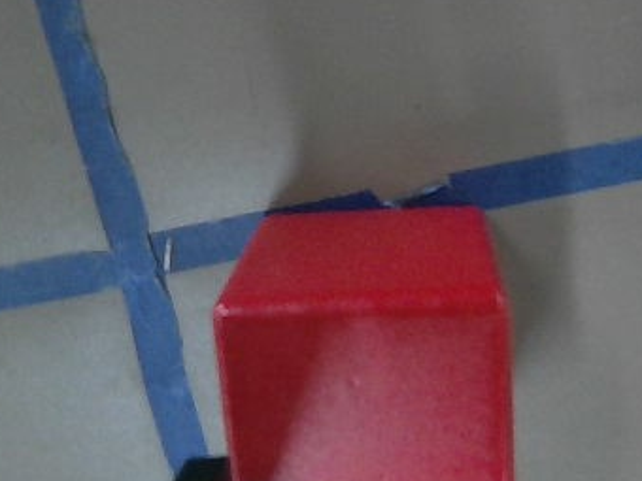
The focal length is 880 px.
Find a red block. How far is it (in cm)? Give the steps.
Location: (371, 391)
Edge pixels: (222, 387), (511, 374)
Apparent span = √((511 - 222)² + (387 - 374)²) = 289 px
Physical span ≈ 4.9 cm
Distance = focal length × physical span / apparent span = 880 × 4.9 / 289 = 14.9 cm
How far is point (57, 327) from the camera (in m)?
0.197
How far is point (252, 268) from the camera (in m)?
0.161
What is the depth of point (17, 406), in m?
0.202
